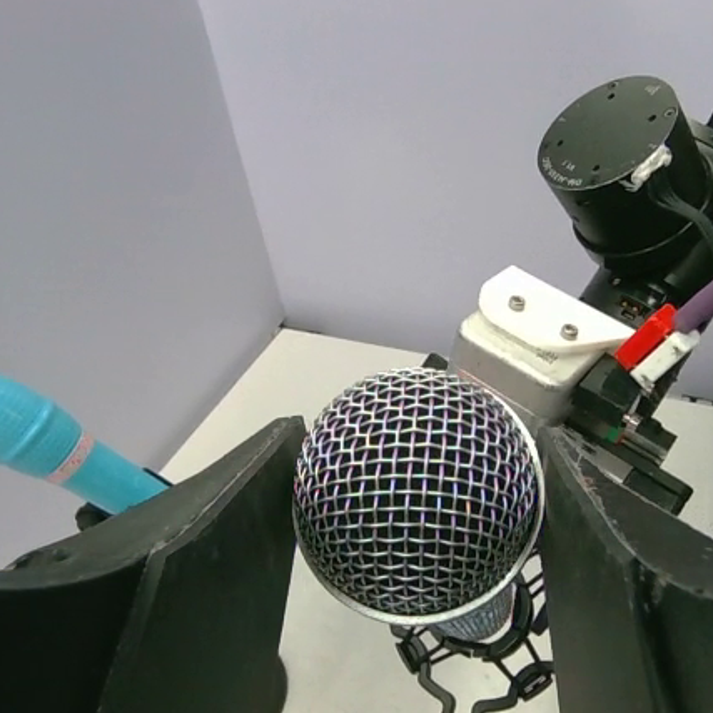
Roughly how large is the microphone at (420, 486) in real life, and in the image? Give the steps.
Physical size ~ 5.0 cm
Opposite edges: (383, 619), (453, 374)
Size in pixels = sqrt((453 - 383)**2 + (619 - 374)**2) = 255 px
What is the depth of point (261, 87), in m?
0.860
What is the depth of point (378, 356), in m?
1.017
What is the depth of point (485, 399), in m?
0.134
